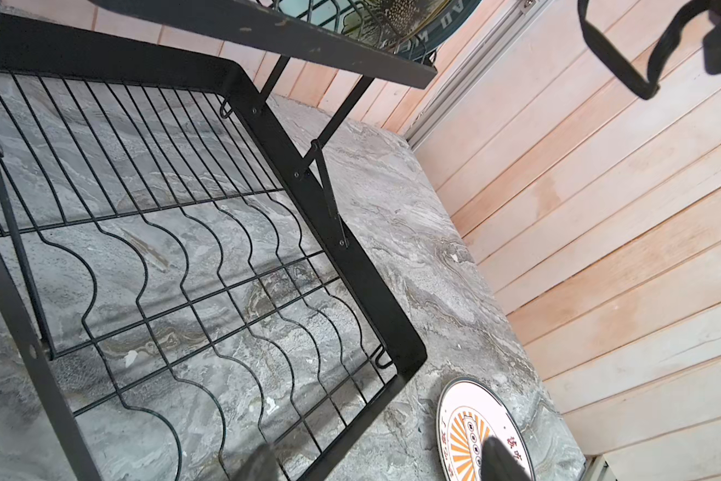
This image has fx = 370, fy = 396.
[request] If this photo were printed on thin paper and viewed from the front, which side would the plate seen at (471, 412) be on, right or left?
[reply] right
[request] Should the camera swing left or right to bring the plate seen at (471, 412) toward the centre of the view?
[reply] right
